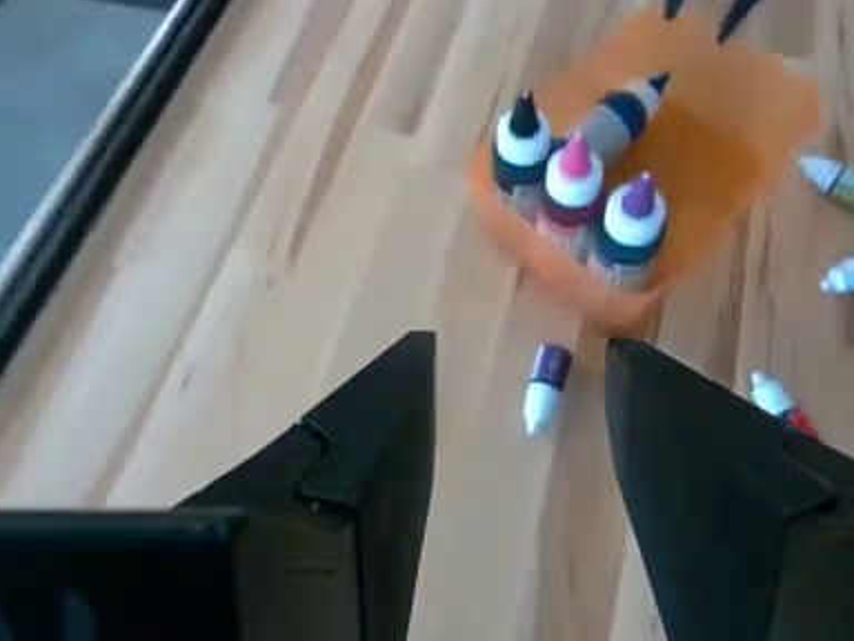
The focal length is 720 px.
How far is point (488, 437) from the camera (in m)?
0.389
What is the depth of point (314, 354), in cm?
41.8
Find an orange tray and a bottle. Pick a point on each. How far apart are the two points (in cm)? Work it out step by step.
Orange tray: at (741, 114), depth ~ 49.1 cm
Bottle: at (628, 239), depth ~ 34.1 cm
Gap across the image ~ 14.1 cm
Depth gap = 49.1 - 34.1 = 15.0 cm
Straight-line distance = sqrt(gap across the image**2 + depth gap**2) = sqrt(14.1**2 + 15.0**2) = 20.6 cm
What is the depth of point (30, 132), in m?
1.574
